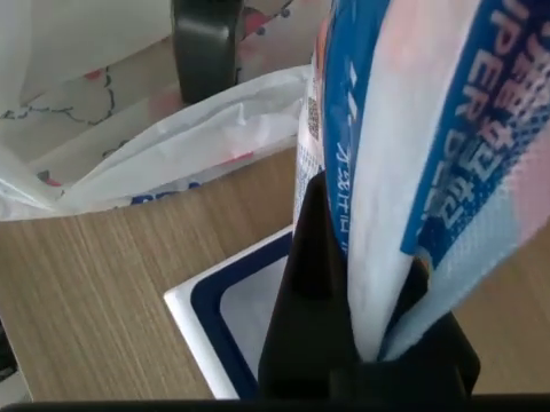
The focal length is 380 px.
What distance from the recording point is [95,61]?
24.8 cm

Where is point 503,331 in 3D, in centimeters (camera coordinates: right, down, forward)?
(18.7, 10.3, 29.0)

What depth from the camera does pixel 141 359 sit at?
230 millimetres

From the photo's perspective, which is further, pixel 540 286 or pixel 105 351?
pixel 540 286

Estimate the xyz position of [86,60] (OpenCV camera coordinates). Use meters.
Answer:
(-0.119, -0.093, 0.247)

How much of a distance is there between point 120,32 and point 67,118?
67 millimetres

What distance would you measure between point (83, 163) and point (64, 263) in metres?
0.062

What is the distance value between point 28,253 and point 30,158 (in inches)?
2.23

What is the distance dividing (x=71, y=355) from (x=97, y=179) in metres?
0.110

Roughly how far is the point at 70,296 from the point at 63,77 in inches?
5.33

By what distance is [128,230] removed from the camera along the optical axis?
9.50 inches

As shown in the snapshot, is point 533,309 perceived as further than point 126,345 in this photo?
Yes

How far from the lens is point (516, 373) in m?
0.285

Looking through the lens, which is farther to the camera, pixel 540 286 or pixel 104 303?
pixel 540 286

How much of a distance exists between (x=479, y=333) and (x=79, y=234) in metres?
0.297

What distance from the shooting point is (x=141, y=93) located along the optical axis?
252 millimetres

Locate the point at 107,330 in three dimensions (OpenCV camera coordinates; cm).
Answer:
(-9.8, 7.3, 22.8)

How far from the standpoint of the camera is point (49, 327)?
0.223 m

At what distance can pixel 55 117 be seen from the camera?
0.790ft

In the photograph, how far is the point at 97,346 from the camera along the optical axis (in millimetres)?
226

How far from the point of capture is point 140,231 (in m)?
0.242
